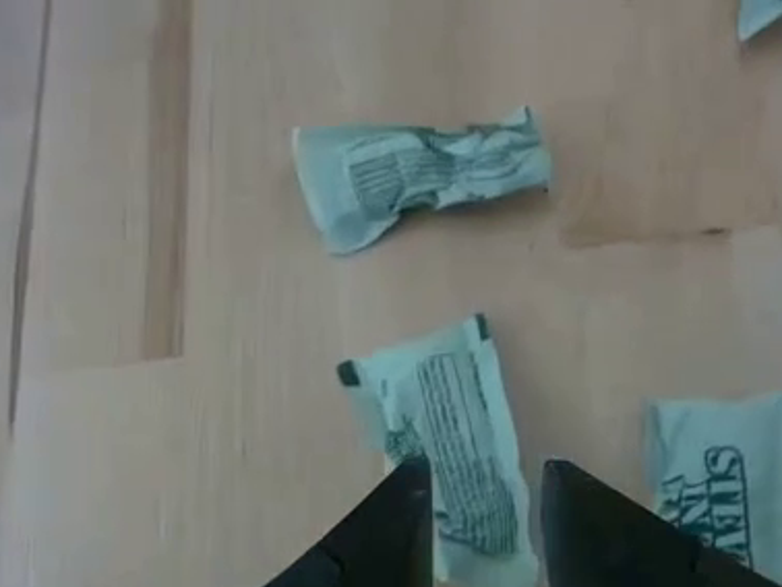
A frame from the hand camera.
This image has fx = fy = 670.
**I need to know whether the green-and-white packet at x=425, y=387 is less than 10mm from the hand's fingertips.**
no

